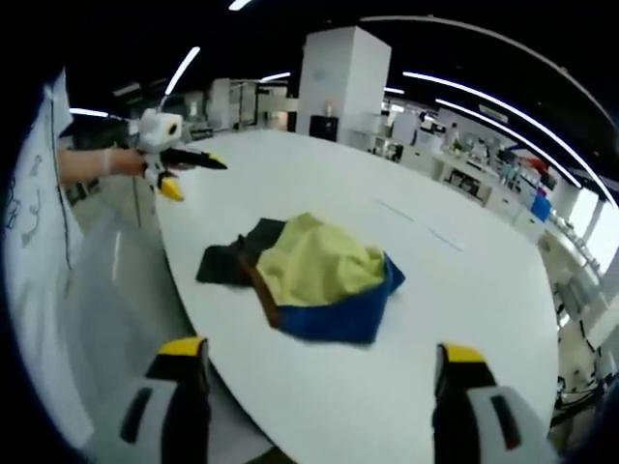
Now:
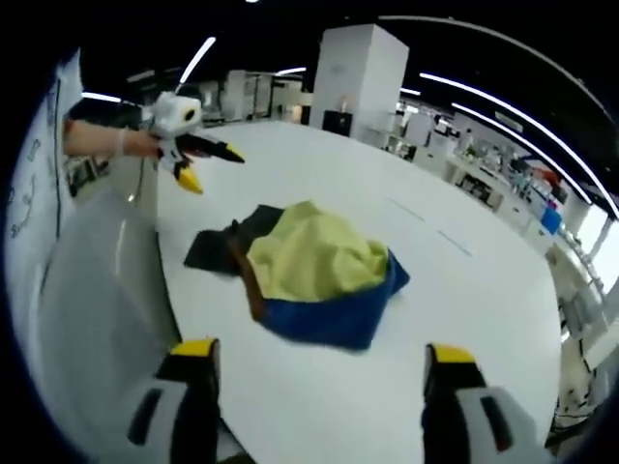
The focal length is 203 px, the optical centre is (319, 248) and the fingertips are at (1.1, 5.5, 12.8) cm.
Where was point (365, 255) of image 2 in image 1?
[364, 261]
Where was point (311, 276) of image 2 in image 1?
[319, 283]
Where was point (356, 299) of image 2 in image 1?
[360, 300]
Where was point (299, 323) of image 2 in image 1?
[311, 325]
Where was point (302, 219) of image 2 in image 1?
[304, 231]
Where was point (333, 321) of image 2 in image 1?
[340, 321]
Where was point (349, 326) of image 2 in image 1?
[355, 324]
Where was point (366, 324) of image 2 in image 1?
[369, 322]
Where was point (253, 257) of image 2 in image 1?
[263, 269]
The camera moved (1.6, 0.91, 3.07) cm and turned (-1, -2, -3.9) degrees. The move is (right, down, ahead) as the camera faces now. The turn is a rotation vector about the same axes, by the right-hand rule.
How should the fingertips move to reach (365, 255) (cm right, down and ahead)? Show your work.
In image 1: (364, 261)
Lens distortion: small
Corrected for the turn = (364, 261) rotated by (1, 2, 3.9) degrees = (371, 261)
Parallax in x = 371 − 365 = 6 px, too small to triangulate
Depth by eye ≈ 26.3 cm
Right of the camera ≈ 6.1 cm
Down from the camera ≈ 1.0 cm
From the fingertips = (right, down, depth) − fingertips = (6.1, 1.0, 26.3) − (1.1, 5.5, 12.8) = (5.0, -4.5, 13.5) cm
Between the fingers? no
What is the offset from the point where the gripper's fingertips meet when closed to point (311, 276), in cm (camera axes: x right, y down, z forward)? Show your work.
In image 1: (319, 283)
Lens distortion: too large to triangulate
Depth by eye ≈ 26.3 cm
Right of the camera ≈ -0.9 cm
Down from the camera ≈ 3.7 cm
From the fingertips = (right, down, depth) − fingertips = (-0.9, 3.7, 26.3) − (1.1, 5.5, 12.8) = (-2.0, -1.8, 13.5) cm
Between the fingers? no
